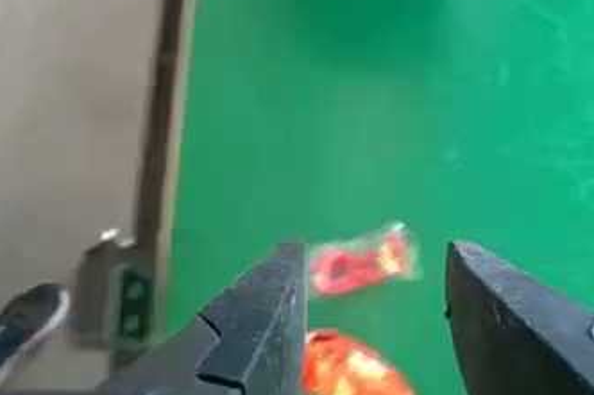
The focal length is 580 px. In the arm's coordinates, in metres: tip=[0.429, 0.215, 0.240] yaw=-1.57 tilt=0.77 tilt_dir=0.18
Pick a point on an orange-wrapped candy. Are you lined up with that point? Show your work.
Orange-wrapped candy: pixel (351, 381)
Spot straight below the gripper: (424, 373)
Error right in the image ≈ -0.039 m
Error up in the image ≈ -0.005 m
Image right, in the arm's axes = (cos(yaw), sin(yaw)) = (cos(-1.57), sin(-1.57)) = (0.001, -1.000)
Image up, in the arm's axes = (-sin(yaw), cos(yaw)) = (1.000, 0.001)
Move = error right × image right + error up × image up = -0.039 × (0.001, -1.000) + (-0.005) × (1.000, 0.001) = (-0.005, 0.039) m
New position = tip + move = (0.429, 0.215) + (-0.005, 0.039) = (0.424, 0.254) m
Length of the move = √((-0.005)² + 0.039²) = 0.039 m
Lined up (within 0.02 m)? 0.039 ≥ 0.02, so no
